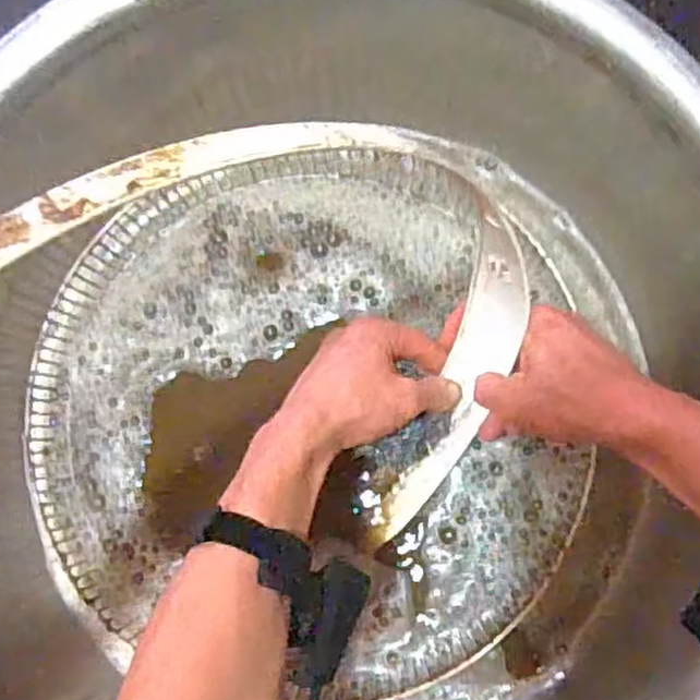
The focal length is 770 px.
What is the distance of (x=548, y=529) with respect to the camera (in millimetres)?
574

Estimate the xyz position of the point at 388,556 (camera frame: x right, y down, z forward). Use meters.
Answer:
(0.030, 0.162, 0.585)

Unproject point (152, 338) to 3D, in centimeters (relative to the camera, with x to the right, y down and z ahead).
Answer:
(-16.3, -0.8, 63.4)

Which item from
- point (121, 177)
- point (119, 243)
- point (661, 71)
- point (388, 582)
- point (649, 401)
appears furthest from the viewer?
point (119, 243)

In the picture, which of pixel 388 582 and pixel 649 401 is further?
pixel 388 582

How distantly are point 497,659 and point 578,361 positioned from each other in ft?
0.86

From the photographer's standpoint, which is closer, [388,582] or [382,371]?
[382,371]

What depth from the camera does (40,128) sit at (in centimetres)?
57.2

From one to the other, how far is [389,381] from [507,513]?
16.8 cm

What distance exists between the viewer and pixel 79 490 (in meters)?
0.62

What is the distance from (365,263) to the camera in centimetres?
62.3

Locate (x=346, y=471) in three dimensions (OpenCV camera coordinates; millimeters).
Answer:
(-3, 96, 593)

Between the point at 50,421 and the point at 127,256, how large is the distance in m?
0.15

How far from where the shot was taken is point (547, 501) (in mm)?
578

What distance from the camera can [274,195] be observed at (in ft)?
2.10

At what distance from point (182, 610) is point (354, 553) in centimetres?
24.1

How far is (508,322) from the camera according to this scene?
47.1cm

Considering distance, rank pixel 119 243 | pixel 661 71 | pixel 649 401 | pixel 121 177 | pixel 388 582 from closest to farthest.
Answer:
pixel 121 177, pixel 649 401, pixel 661 71, pixel 388 582, pixel 119 243

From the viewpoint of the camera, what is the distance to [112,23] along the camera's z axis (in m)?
0.54

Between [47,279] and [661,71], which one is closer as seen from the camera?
[661,71]

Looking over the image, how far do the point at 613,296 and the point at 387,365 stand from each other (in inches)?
8.23

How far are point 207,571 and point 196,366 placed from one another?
0.27m

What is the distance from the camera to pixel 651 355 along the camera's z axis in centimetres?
58.0
